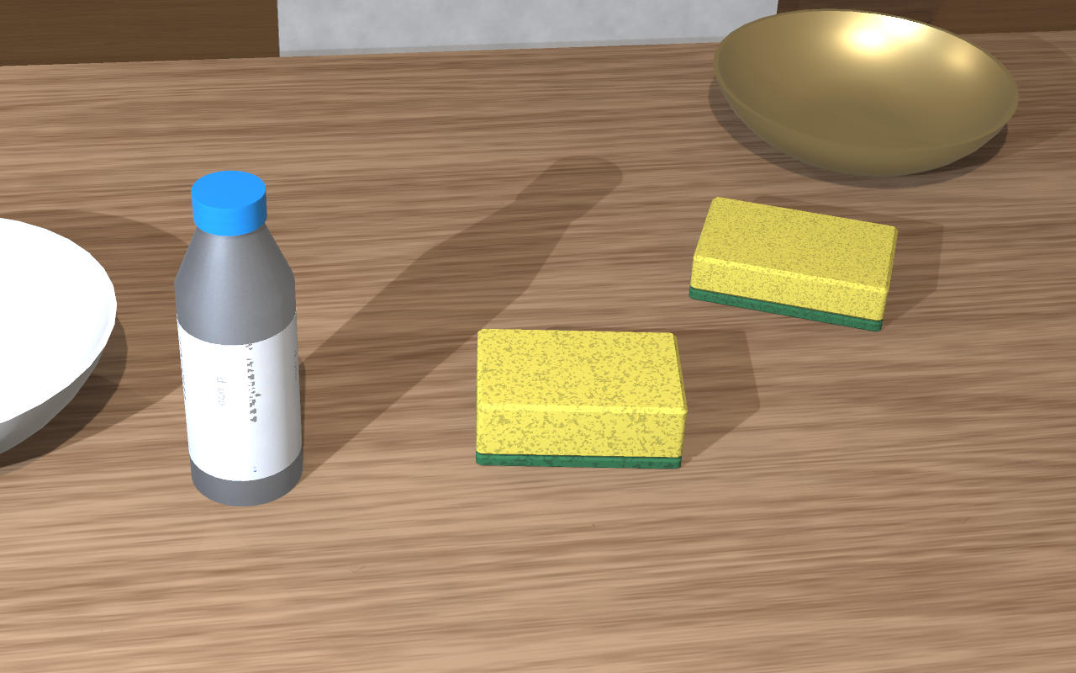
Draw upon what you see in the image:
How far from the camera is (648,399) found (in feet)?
2.62

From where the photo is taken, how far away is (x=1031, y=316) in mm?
929

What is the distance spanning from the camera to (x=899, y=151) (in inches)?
38.55

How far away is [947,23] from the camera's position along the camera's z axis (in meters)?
2.64

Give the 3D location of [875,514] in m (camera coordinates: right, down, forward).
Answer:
(0.153, 0.081, 0.794)

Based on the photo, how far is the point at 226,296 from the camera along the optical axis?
71.6 centimetres

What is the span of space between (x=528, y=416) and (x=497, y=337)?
5.5 cm

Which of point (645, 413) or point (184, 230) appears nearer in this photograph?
point (645, 413)

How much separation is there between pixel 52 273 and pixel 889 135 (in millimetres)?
513

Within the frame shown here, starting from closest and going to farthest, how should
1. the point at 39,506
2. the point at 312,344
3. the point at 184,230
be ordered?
1. the point at 39,506
2. the point at 312,344
3. the point at 184,230

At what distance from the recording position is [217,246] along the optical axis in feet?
2.33

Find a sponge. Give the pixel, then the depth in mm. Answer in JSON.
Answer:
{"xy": [794, 263], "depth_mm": 911}

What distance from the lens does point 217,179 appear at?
0.72m

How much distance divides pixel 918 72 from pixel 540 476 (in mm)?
454

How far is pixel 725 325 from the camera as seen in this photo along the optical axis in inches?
35.81

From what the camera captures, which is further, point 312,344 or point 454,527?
point 312,344

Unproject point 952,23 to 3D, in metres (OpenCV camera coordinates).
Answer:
(0.625, -0.472, 2.640)

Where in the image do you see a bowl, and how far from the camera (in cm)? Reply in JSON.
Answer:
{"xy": [863, 90], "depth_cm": 111.6}

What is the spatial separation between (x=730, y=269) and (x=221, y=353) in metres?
0.30
